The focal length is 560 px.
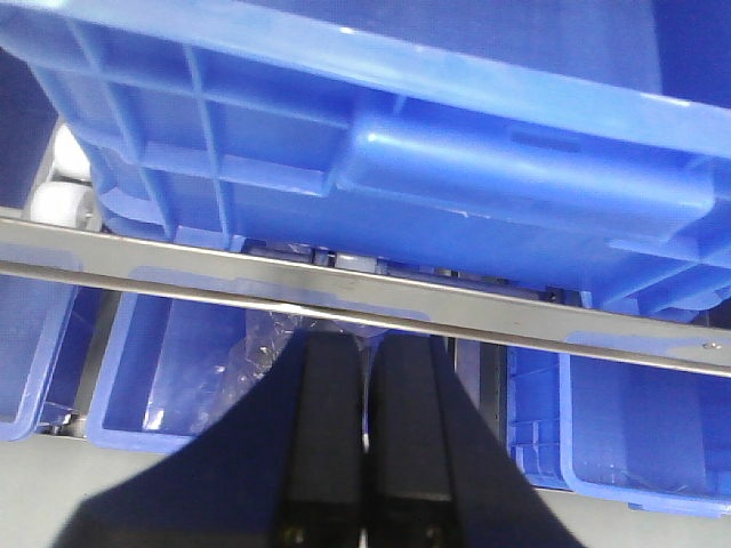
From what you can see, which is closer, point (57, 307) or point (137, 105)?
point (137, 105)

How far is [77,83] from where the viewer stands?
0.603ft

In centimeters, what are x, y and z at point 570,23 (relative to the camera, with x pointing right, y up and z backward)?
(15.4, 15.9, -40.1)

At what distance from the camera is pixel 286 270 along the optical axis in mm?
284

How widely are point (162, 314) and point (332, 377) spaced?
691mm

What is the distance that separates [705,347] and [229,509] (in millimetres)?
339

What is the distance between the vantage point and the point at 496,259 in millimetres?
281

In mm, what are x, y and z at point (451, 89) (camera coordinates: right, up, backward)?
(27, 42, -151)

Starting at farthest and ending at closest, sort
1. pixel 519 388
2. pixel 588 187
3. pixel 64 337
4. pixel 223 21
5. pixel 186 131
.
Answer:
pixel 519 388 > pixel 64 337 > pixel 186 131 > pixel 588 187 > pixel 223 21

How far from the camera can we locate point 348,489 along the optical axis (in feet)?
0.242

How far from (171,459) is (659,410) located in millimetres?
894

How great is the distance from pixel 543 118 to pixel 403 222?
10.4 centimetres

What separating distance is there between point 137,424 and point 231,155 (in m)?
0.582

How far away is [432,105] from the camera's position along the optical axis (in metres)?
0.165

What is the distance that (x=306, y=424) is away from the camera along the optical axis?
86 millimetres

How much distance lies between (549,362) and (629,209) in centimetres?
57.7

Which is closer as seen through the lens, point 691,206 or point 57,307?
point 691,206

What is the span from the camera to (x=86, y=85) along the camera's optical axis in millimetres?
182

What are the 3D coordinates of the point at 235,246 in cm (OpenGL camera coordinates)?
(-5.8, 0.1, -28.2)

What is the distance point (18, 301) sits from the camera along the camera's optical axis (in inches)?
29.69

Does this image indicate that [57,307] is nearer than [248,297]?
No

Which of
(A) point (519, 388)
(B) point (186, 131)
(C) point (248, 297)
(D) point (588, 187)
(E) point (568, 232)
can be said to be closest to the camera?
(D) point (588, 187)

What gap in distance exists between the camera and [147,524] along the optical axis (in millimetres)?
59
